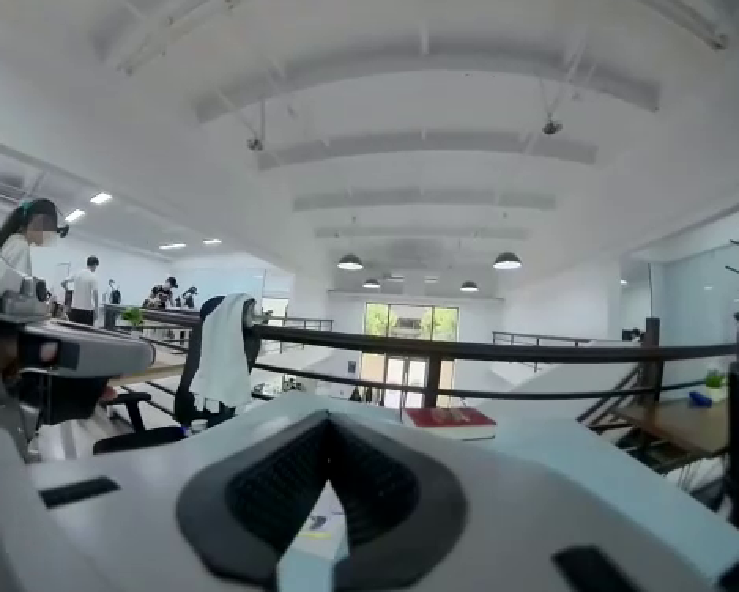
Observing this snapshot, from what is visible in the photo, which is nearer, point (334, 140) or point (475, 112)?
point (475, 112)

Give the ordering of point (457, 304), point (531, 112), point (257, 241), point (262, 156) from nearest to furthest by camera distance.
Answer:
point (531, 112), point (262, 156), point (257, 241), point (457, 304)

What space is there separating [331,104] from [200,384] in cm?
342.3

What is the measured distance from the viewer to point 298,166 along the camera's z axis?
3843 millimetres

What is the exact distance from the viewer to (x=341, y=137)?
3313 millimetres

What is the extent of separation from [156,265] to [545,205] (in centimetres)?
946.2

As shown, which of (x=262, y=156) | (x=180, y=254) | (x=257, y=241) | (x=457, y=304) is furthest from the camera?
(x=457, y=304)

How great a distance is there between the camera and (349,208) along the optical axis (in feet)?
16.608

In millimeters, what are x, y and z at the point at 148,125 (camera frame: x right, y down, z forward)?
(-2560, -2088, 1758)

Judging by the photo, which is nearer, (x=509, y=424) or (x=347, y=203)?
(x=509, y=424)

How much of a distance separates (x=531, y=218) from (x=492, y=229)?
0.994 meters

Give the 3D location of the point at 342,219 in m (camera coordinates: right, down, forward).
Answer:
(-0.633, -1.869, 5.622)

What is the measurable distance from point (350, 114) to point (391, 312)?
4.938 meters

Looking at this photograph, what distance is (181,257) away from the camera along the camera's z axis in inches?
196.53

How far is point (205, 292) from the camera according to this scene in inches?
193.22

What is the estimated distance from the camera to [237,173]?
11.029 ft

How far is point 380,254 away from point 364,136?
3690 mm

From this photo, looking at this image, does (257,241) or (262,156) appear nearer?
(262,156)

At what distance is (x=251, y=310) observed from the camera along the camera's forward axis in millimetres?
1002

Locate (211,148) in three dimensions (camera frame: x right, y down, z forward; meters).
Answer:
(-2.303, -2.244, 2.774)

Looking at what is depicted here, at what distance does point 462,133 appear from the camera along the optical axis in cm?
314.8

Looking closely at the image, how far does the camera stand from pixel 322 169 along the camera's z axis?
3998mm

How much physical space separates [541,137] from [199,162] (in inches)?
200.26
